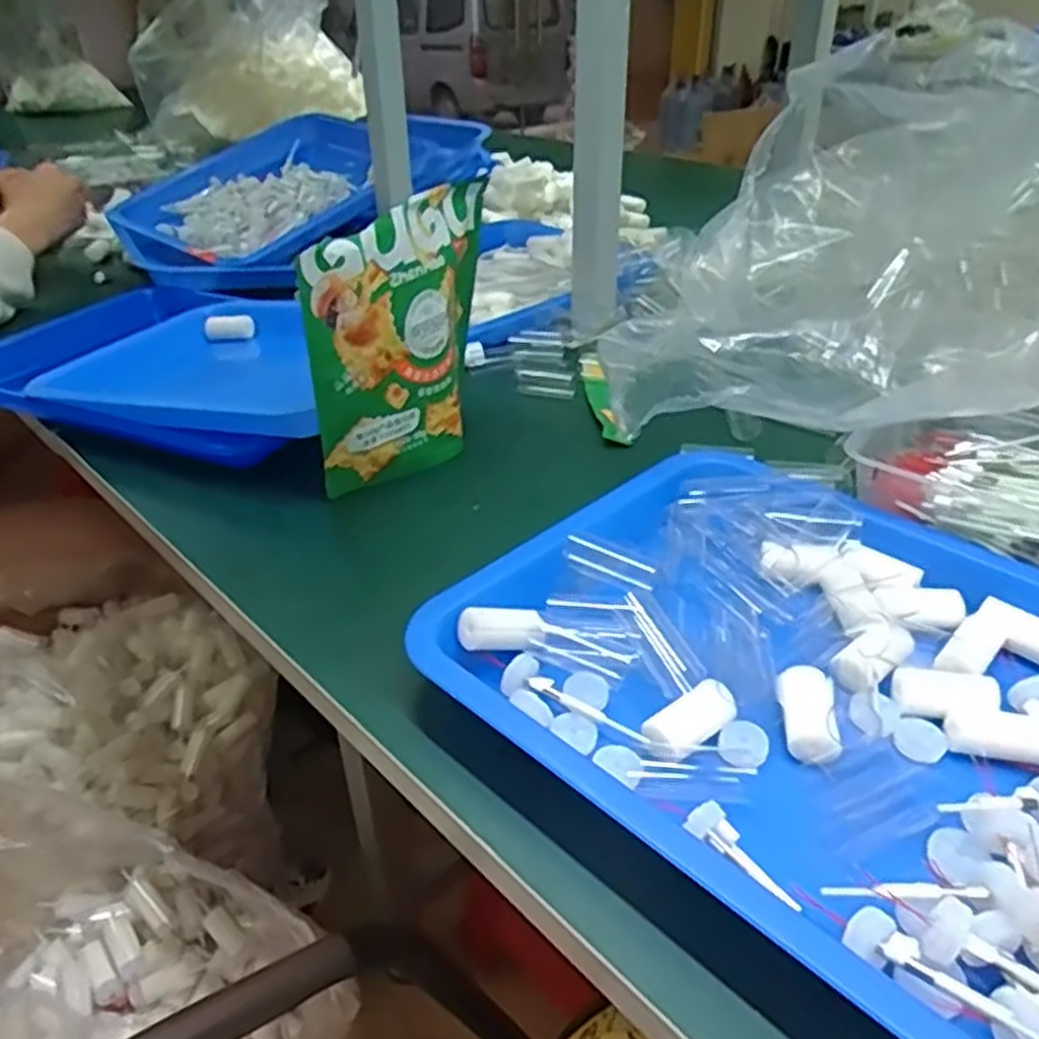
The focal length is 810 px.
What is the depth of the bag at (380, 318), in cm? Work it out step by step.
Edge pixels: (485, 175), (330, 498)
Actual size ≈ 23.4 cm
Size in pixels = √((485 − 330)² + (498 − 175)²) = 358 px
Depth = focal length × actual size ÷ size in pixels = 810 × 23.4 ÷ 358 = 52.9 cm
